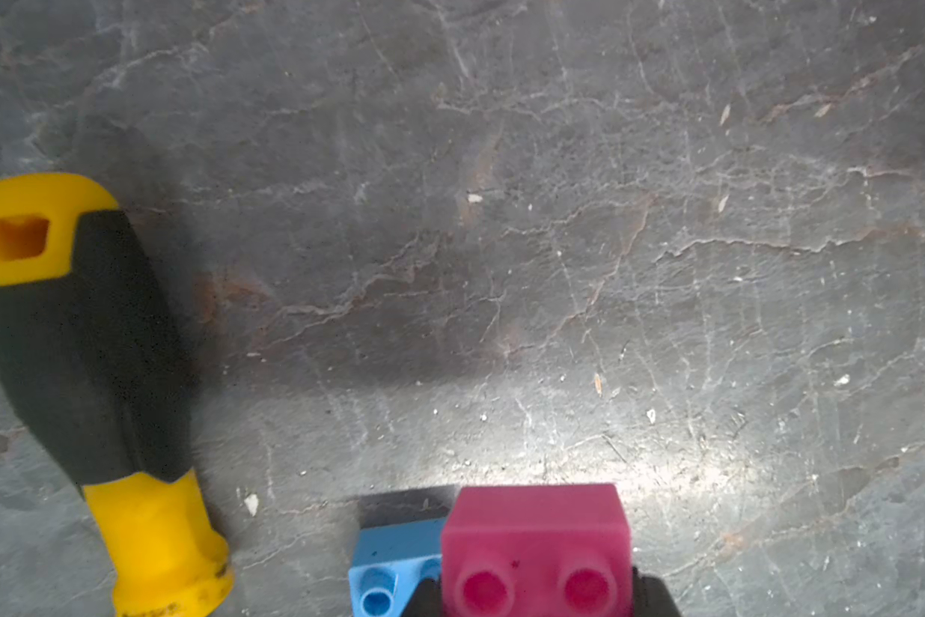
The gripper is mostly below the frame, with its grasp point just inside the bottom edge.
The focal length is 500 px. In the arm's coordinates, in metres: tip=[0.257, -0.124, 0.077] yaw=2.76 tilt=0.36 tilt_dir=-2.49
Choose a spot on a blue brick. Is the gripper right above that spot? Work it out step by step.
Blue brick: at (400, 551)
Where the gripper would land: (533, 616)
Error right in the image: about -0.029 m
Error up in the image: about -0.016 m (measured in the arm's xy plane; from this camera angle, the point appears above the landing spot)
Image right, in the arm's axes = (cos(yaw), sin(yaw)) = (cos(2.76), sin(2.76)) = (-0.928, 0.372)
Image up, in the arm's axes = (-sin(yaw), cos(yaw)) = (-0.372, -0.928)
Move = error right * image right + error up * image up = -0.029 * (-0.928, 0.372) + (-0.016) * (-0.372, -0.928) = (0.033, 0.004) m
Goal = tip + move = (0.257, -0.124) + (0.033, 0.004) = (0.290, -0.120) m
Distance to move = sqrt(0.033^2 + 0.004^2) = 0.033 m
Lined up (within 0.02 m)? 0.033 >= 0.02, so no
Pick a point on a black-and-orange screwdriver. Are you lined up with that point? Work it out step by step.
Black-and-orange screwdriver: at (90, 357)
Where the gripper would land: (533, 616)
Error right in the image: about -0.091 m
Error up in the image: about 0.043 m
Image right, in the arm's axes = (cos(yaw), sin(yaw)) = (cos(2.76), sin(2.76)) = (-0.928, 0.372)
Image up, in the arm's axes = (-sin(yaw), cos(yaw)) = (-0.372, -0.928)
Move = error right * image right + error up * image up = -0.091 * (-0.928, 0.372) + 0.043 * (-0.372, -0.928) = (0.068, -0.074) m
Goal = tip + move = (0.257, -0.124) + (0.068, -0.074) = (0.325, -0.198) m
Distance to move = sqrt(0.068^2 + (-0.074)^2) = 0.100 m
Lined up (within 0.02 m)? 0.100 >= 0.02, so no
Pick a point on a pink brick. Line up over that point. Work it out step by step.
Pink brick: at (534, 544)
Where the gripper would land: (533, 616)
Error right in the image: about -0.002 m
Error up in the image: about 0.020 m
Image right, in the arm's axes = (cos(yaw), sin(yaw)) = (cos(2.76), sin(2.76)) = (-0.928, 0.372)
Image up, in the arm's axes = (-sin(yaw), cos(yaw)) = (-0.372, -0.928)
Move = error right * image right + error up * image up = -0.002 * (-0.928, 0.372) + 0.020 * (-0.372, -0.928) = (-0.006, -0.019) m
Goal = tip + move = (0.257, -0.124) + (-0.006, -0.019) = (0.251, -0.143) m
Distance to move = sqrt((-0.006)^2 + (-0.019)^2) = 0.01992 m
Already lined up (within 0.02 m)? 0.01992 < 0.02, so yes
